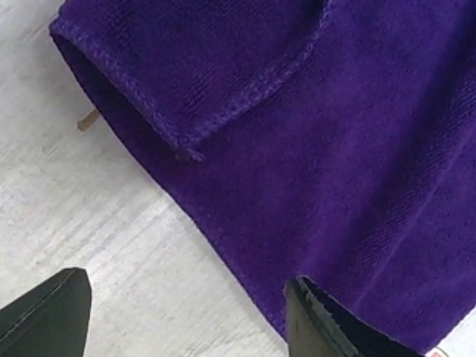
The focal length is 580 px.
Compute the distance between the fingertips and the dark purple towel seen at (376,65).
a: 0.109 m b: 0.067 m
a
